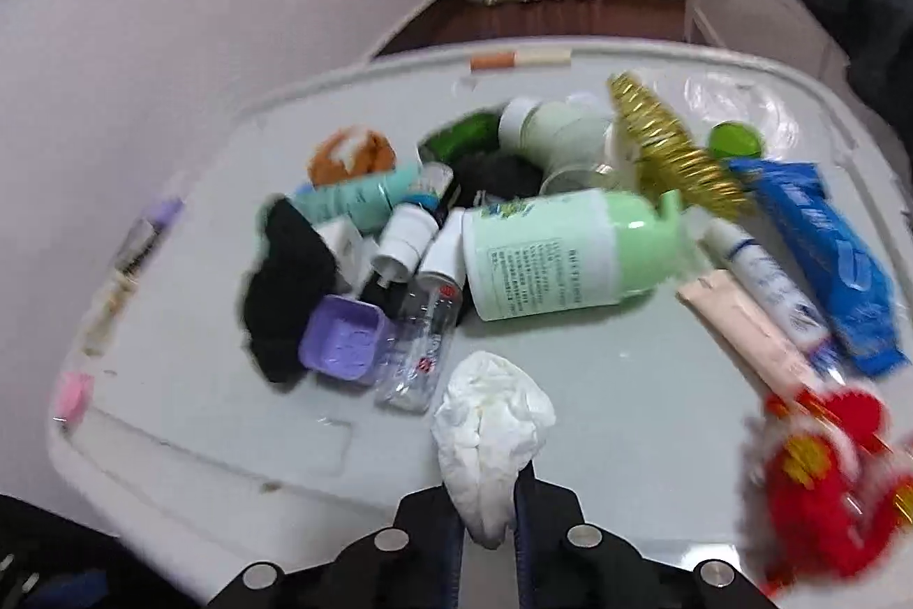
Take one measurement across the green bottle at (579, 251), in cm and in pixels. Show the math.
Physical span: about 4.6 cm
Edges: (571, 192), (587, 308)
Span in the image = sqrt((587 - 571)^2 + (308 - 192)^2) = 117 px
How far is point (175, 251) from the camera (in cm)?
27.7
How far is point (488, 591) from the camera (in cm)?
13.5
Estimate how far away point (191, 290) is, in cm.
24.5
